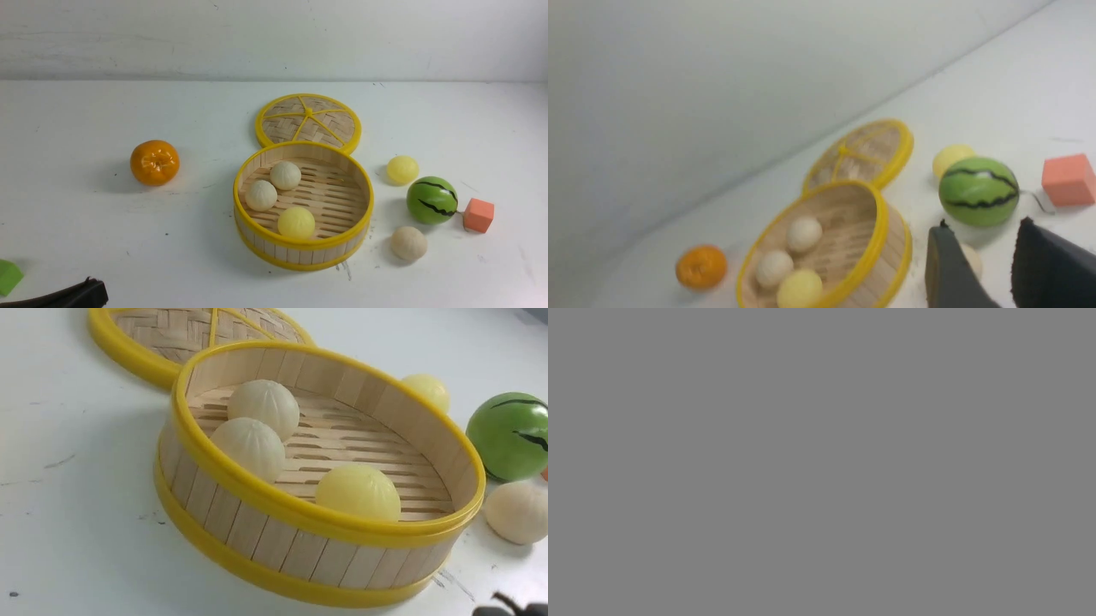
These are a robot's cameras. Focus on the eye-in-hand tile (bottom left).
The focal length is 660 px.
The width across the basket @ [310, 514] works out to 19 centimetres.
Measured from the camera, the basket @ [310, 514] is 36 centimetres away.
